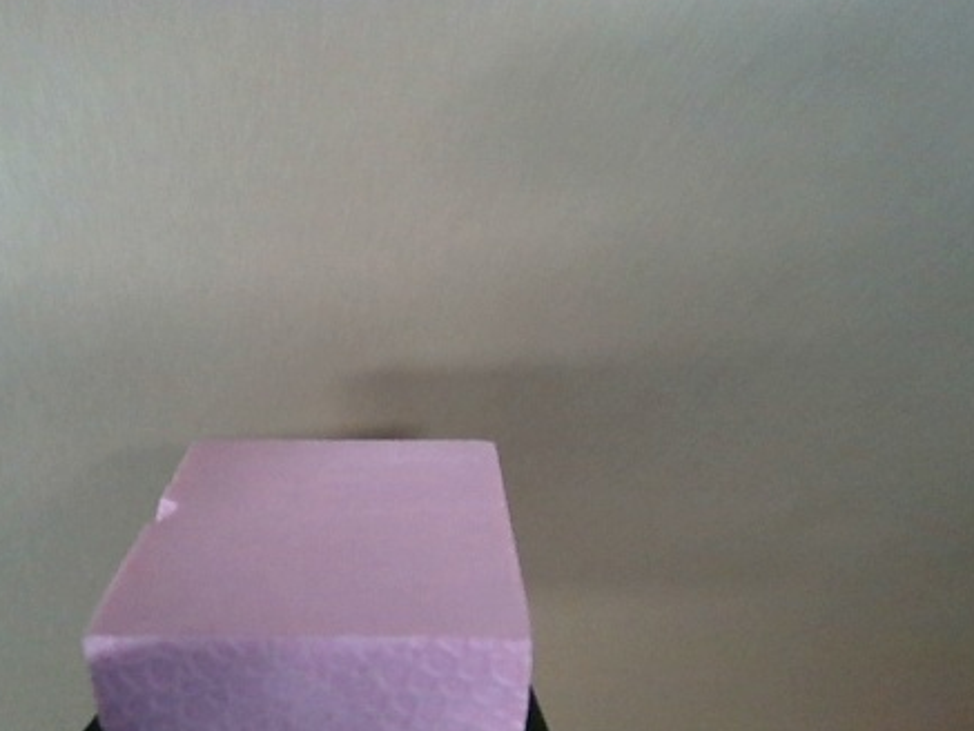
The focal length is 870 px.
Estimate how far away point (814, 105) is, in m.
0.187
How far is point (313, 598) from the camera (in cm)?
12.4
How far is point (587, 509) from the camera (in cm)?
21.7
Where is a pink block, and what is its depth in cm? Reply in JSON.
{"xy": [310, 636], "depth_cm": 11.6}
